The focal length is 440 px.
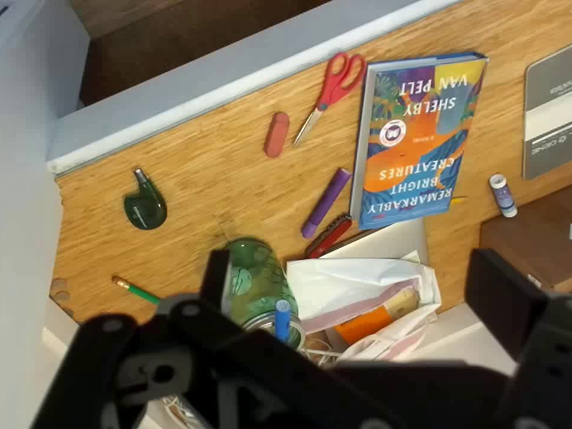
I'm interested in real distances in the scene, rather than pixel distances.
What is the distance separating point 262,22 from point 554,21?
79.5cm

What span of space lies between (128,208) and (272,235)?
0.702 ft

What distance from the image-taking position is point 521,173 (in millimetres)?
740

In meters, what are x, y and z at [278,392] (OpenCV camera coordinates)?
(-0.001, 0.033, 0.080)

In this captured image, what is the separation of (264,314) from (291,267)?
0.168 meters

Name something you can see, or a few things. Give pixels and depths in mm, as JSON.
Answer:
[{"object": "red pocket knife", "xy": [329, 236], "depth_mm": 676}, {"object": "red eraser", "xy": [276, 134], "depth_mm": 547}]

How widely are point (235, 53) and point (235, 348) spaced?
549 millimetres

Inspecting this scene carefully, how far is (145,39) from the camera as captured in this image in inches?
45.32

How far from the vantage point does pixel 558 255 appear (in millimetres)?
701

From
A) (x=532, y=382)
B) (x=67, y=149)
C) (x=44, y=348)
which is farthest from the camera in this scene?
(x=44, y=348)

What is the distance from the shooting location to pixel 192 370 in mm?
115

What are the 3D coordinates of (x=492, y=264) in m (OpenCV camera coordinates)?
(0.067, 0.016, 0.145)

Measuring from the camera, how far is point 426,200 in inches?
25.98

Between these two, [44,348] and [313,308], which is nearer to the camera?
[44,348]

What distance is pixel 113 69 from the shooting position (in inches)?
45.82

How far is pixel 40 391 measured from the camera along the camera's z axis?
0.489m

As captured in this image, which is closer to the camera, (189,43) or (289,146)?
(289,146)

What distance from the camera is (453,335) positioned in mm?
870
